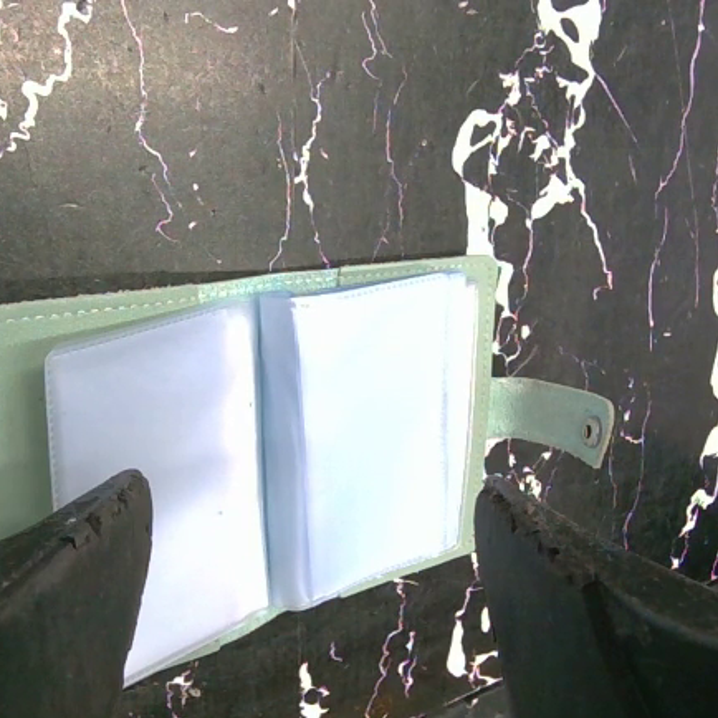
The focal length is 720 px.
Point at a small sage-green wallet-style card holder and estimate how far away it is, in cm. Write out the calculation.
Position in the image: (291, 392)
Edges: (263, 277), (303, 607)
Apparent size = √((303 - 263)² + (607 - 277)²) = 332 px
True size ≈ 9.7 cm
Depth = focal length · true size / apparent size = 720 · 9.7 / 332 = 21.0 cm
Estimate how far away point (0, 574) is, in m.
0.090
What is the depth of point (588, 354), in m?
0.264
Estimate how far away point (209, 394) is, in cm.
17.9
